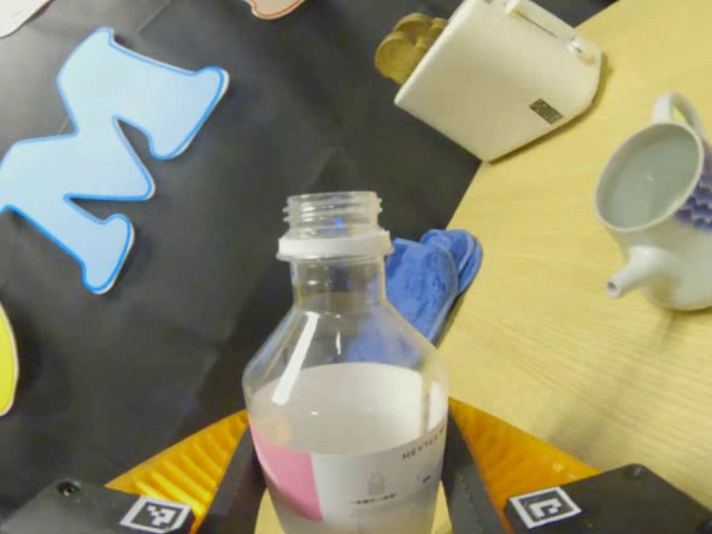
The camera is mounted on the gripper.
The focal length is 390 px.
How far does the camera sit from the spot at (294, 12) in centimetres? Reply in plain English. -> The spot at (294, 12) appears at a camera distance of 44.9cm.
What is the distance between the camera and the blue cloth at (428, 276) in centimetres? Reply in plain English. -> Measured from the camera, the blue cloth at (428, 276) is 45.2cm away.
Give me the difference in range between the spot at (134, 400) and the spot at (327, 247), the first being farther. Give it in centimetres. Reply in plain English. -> The spot at (134, 400) is farther from the camera than the spot at (327, 247) by 38.2cm.
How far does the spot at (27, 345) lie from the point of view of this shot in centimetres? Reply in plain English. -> The spot at (27, 345) is at a depth of 43.9cm.
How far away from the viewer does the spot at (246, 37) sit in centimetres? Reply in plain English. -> The estimated depth of the spot at (246, 37) from the camera is 44.2cm.
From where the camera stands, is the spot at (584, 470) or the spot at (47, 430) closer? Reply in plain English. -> Measured from the camera, the closer of the spot at (584, 470) and the spot at (47, 430) is the spot at (584, 470).
